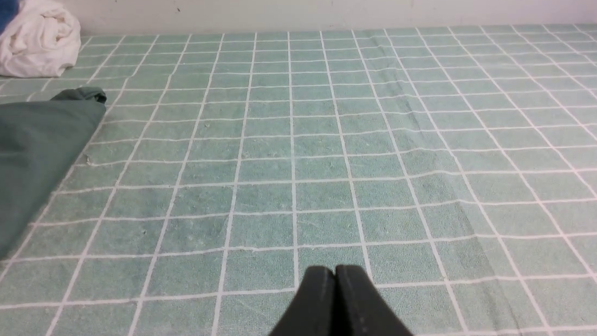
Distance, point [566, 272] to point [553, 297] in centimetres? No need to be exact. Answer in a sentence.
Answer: Measured point to point, point [566, 272] and point [553, 297] are 3 cm apart.
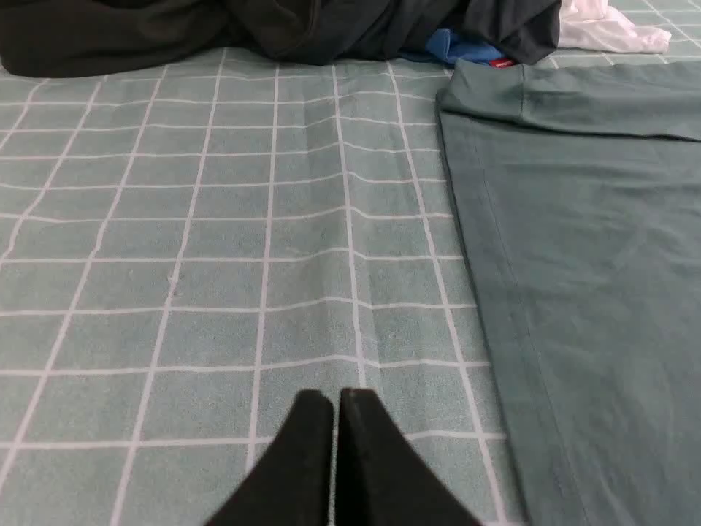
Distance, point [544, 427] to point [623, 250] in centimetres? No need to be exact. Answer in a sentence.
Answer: Measured point to point, point [544, 427] and point [623, 250] are 14 cm apart.
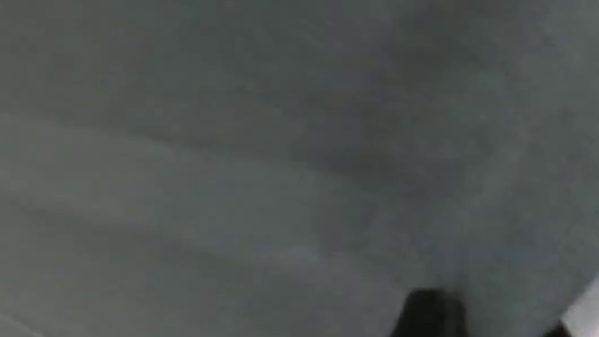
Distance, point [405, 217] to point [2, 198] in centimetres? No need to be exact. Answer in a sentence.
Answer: Measured point to point, point [405, 217] and point [2, 198] are 5 cm apart.
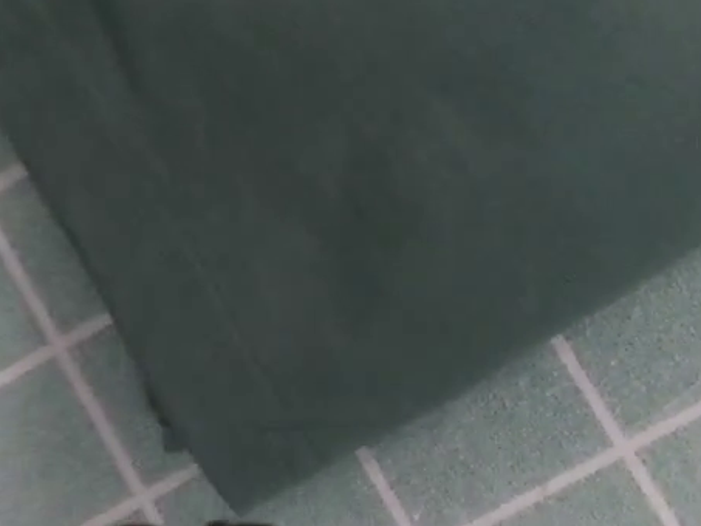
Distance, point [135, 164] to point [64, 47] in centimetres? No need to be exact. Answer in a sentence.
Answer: Measured point to point, point [135, 164] and point [64, 47] are 3 cm apart.
